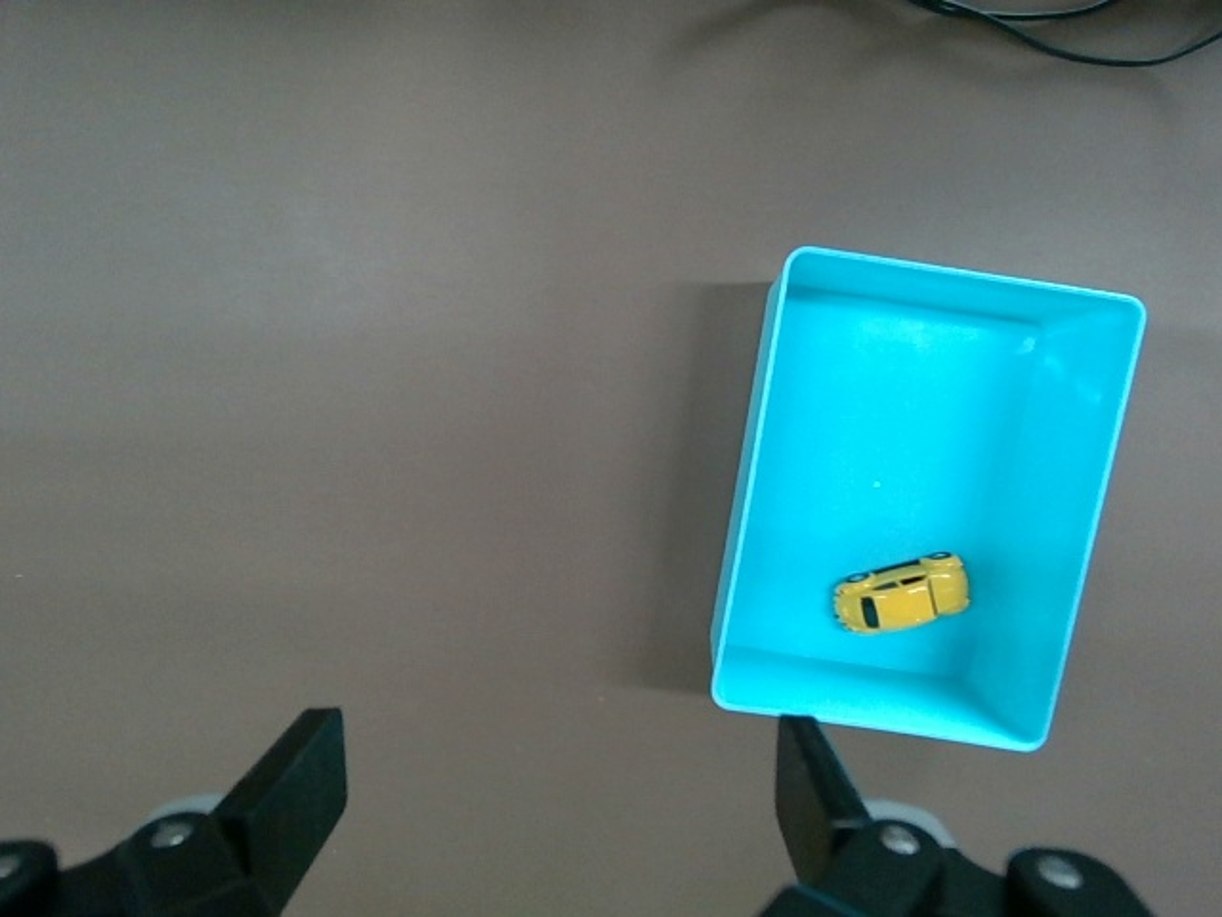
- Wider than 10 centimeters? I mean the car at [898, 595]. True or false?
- false
